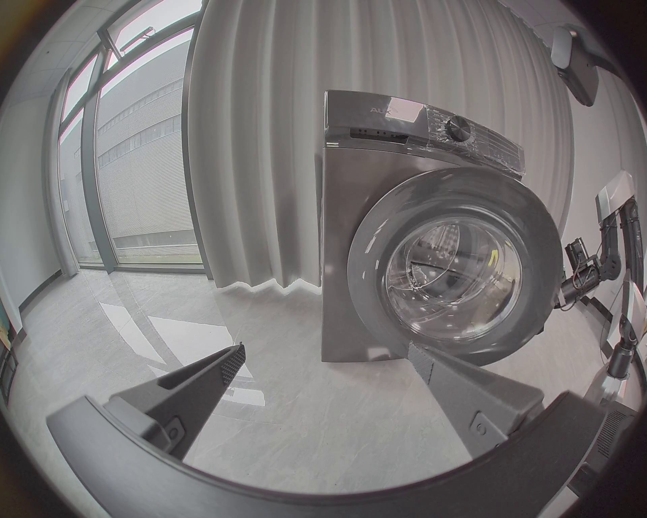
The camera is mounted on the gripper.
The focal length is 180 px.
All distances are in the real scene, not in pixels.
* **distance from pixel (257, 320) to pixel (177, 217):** 91.9 cm.
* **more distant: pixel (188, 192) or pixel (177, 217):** Pixel (177, 217).
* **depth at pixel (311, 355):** 66.2 cm.
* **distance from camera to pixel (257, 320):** 83.0 cm.
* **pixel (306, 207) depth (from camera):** 85.0 cm.
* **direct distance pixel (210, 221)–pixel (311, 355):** 84.1 cm.
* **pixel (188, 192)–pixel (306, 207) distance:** 71.8 cm.
